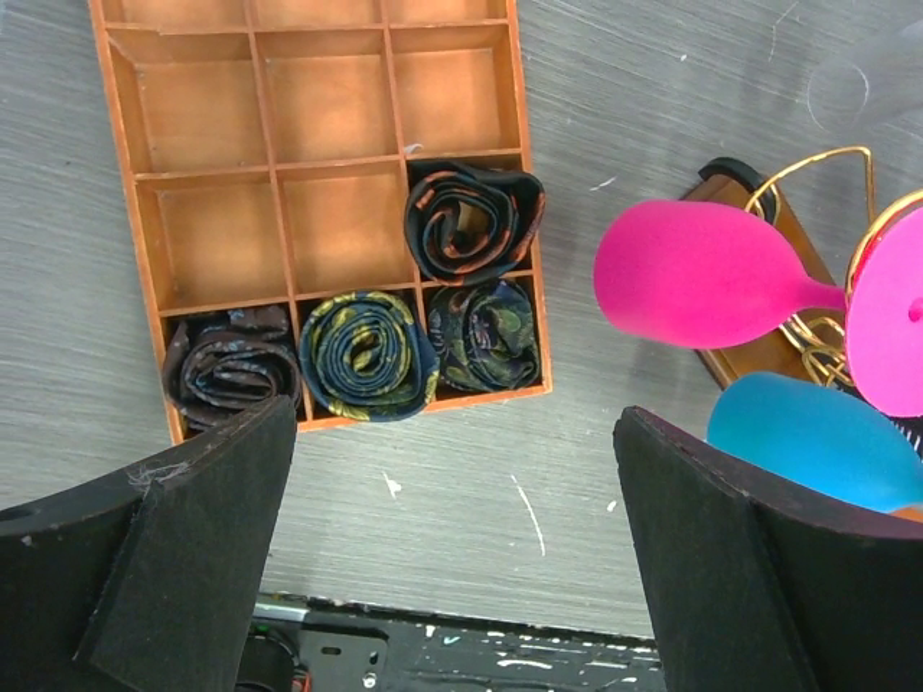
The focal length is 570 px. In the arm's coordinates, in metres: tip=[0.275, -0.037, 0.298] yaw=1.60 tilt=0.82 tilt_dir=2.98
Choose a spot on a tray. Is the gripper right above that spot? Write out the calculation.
Tray: pixel (274, 121)
Spot straight below the gripper: (386, 346)
Gap right in the picture ≈ -0.075 m
Gap up in the picture ≈ 0.156 m
Picture right, in the arm's axes = (cos(yaw), sin(yaw)) = (cos(1.60), sin(1.60)) = (-0.029, 1.000)
Picture up, in the arm's axes = (-sin(yaw), cos(yaw)) = (-1.000, -0.029)
Move = gap right · picture right + gap up · picture up = -0.075 · (-0.029, 1.000) + 0.156 · (-1.000, -0.029) = (-0.154, -0.080) m
New position = tip + move = (0.275, -0.037) + (-0.154, -0.080) = (0.121, -0.117) m
Distance to move = √((-0.154)² + (-0.080)²) = 0.174 m
Lined up (within 0.02 m)? 0.174 ≥ 0.02, so no
